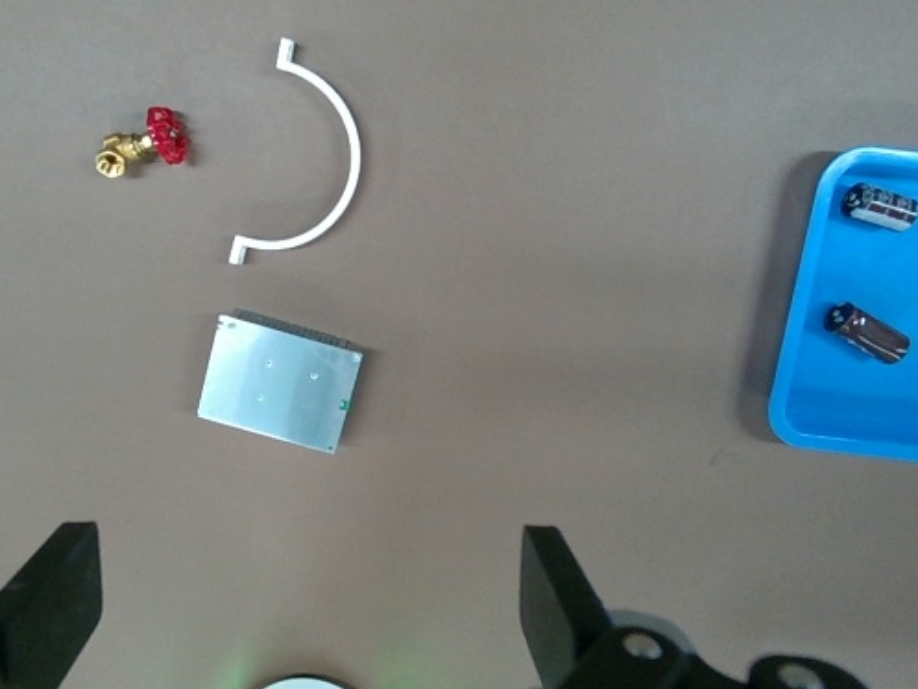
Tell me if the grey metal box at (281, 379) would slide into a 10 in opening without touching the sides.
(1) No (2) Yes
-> (2) Yes
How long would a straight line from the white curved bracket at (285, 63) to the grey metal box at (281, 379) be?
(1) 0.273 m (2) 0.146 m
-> (1) 0.273 m
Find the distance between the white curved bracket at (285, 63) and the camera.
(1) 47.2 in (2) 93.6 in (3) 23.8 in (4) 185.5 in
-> (3) 23.8 in
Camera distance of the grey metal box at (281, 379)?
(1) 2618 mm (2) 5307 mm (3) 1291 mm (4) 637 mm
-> (4) 637 mm
